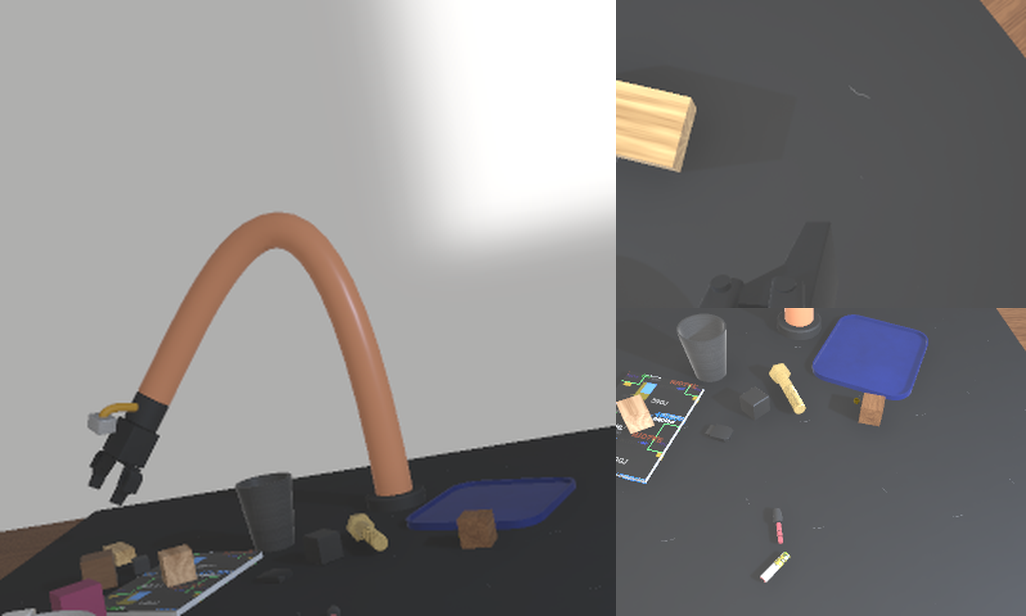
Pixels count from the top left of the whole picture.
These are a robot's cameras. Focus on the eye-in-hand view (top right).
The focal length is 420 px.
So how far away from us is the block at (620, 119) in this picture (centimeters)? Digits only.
15.8
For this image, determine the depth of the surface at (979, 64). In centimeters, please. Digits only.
21.0
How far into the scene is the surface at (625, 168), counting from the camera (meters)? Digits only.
0.174
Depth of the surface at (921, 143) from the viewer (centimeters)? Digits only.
19.8
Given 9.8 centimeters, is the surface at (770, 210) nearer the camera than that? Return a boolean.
false
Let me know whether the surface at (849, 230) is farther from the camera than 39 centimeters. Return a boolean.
false
